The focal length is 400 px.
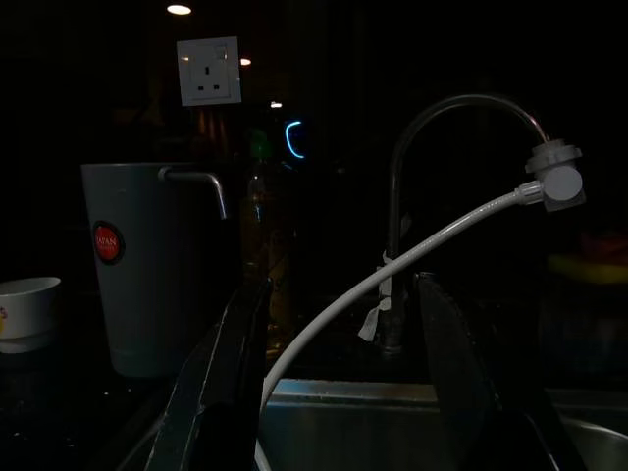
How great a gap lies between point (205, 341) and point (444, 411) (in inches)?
2.11

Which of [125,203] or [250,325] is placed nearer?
[250,325]

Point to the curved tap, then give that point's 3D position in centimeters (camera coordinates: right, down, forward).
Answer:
[425, 114], at (11.2, -11.5, 41.5)

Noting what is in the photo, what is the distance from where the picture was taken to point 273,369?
0.336 m

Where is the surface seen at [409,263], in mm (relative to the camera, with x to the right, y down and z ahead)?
(86, 35, 371)

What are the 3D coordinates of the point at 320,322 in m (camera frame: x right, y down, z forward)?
(0.003, 0.086, 0.358)

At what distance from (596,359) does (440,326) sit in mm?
472

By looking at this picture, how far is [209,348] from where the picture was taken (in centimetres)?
7.5

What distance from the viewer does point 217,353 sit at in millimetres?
74

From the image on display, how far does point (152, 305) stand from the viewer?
43.3 cm

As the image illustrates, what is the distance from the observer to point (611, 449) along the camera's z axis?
39.0 cm

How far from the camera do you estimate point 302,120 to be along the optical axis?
0.521 m

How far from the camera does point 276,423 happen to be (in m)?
0.448

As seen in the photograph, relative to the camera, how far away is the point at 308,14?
0.498m

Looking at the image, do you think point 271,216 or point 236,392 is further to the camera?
point 271,216

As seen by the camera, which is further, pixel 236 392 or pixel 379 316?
pixel 379 316

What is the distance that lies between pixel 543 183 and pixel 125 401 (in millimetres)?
451
